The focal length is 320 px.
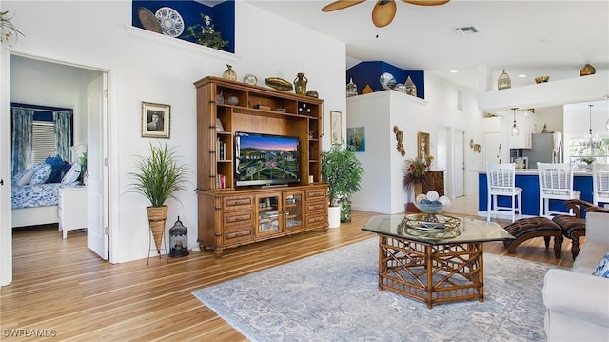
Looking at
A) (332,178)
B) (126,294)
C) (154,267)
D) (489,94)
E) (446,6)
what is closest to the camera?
(126,294)

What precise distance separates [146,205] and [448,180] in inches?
311

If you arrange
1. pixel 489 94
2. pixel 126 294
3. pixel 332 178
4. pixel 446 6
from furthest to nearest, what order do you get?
pixel 489 94, pixel 332 178, pixel 446 6, pixel 126 294

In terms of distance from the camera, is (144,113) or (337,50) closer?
(144,113)

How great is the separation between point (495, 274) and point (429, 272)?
1.10m

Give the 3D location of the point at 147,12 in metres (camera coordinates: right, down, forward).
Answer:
(-1.85, -1.87, 3.77)

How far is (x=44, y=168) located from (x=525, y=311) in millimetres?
6847

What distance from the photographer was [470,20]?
480 cm

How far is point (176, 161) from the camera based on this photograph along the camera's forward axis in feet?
12.6

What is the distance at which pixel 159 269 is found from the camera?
3.25 metres

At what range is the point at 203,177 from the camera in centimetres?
386

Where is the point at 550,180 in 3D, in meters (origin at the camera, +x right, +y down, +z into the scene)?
(3.93, 0.15, 5.09)

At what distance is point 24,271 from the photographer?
10.4 feet

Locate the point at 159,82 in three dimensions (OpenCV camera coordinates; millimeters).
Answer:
(-1694, -1033, 3715)

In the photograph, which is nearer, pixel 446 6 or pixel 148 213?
pixel 148 213

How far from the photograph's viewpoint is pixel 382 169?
22.2 feet

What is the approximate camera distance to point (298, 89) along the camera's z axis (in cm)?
478

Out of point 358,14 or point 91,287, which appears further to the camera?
point 358,14

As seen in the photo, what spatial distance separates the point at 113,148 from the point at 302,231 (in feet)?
8.30

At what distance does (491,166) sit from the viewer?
5.57 meters

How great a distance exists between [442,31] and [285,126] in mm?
3060

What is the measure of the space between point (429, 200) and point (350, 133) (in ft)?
14.9

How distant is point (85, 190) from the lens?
4.80m
